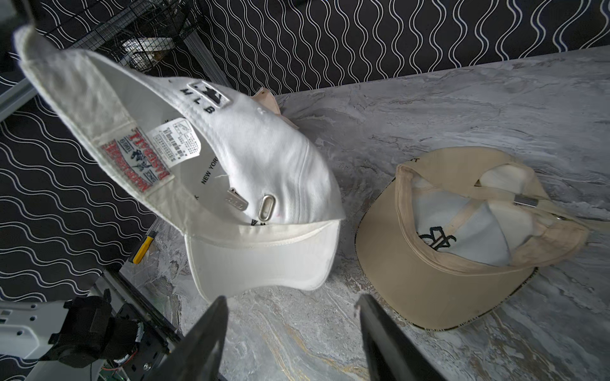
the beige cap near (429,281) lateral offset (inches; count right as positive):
+7
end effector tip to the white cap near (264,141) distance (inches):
5
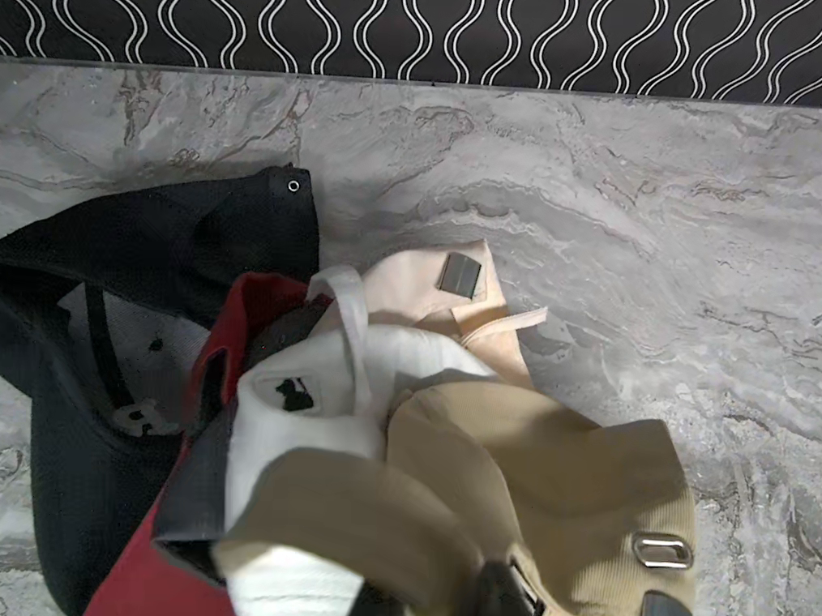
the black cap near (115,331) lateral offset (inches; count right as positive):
-9
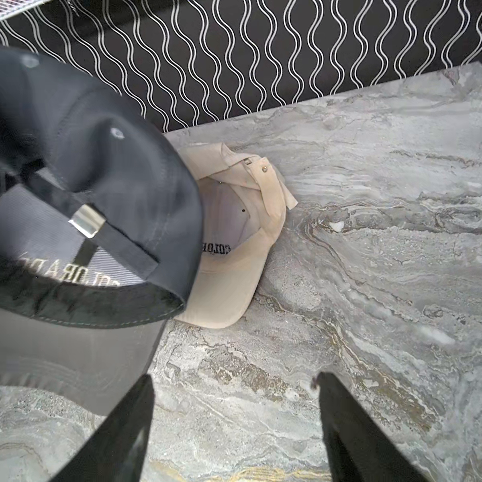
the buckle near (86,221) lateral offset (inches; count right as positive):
-5
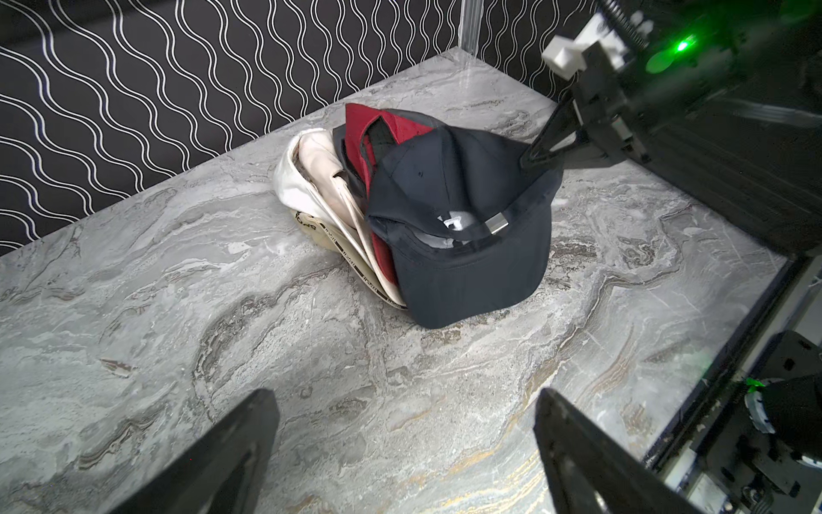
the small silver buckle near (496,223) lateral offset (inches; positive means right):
+4
